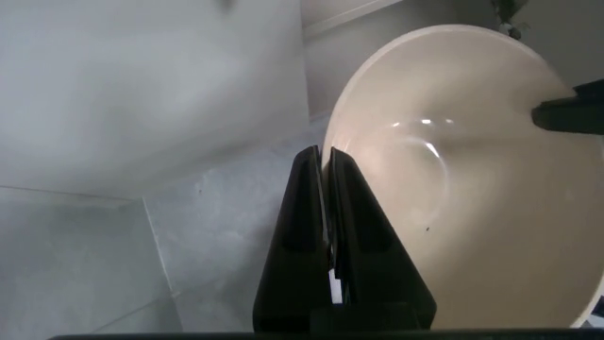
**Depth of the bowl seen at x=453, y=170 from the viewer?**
about 17.3 centimeters

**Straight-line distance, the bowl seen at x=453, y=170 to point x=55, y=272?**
about 52.7 centimeters

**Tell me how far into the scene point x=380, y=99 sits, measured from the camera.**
about 15.2 centimeters

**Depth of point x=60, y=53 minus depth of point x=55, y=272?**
about -22.7 centimeters

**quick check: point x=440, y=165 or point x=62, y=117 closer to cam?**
point x=440, y=165

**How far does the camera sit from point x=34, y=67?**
about 21.0 centimeters

